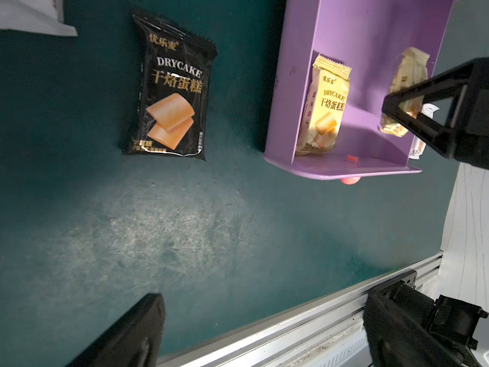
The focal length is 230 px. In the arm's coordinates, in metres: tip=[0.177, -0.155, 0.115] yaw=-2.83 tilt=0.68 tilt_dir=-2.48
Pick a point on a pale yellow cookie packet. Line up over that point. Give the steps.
Pale yellow cookie packet: pixel (408, 77)
Spot straight below the gripper: (181, 222)
Offset right in the image ~ 0.196 m
Offset up in the image ~ 0.104 m
Image right, in the arm's axes = (cos(yaw), sin(yaw)) = (cos(-2.83), sin(-2.83)) = (-0.952, -0.307)
Image up, in the arm's axes = (-sin(yaw), cos(yaw)) = (0.307, -0.952)
Move = offset right * image right + offset up * image up = 0.196 * (-0.952, -0.307) + 0.104 * (0.307, -0.952) = (-0.155, -0.159) m
Target = tip + move = (0.177, -0.155) + (-0.155, -0.159) = (0.022, -0.314) m
Distance to move = sqrt((-0.155)**2 + (-0.159)**2) = 0.222 m
Lined up already (within 0.02 m)? 0.222 >= 0.02, so no
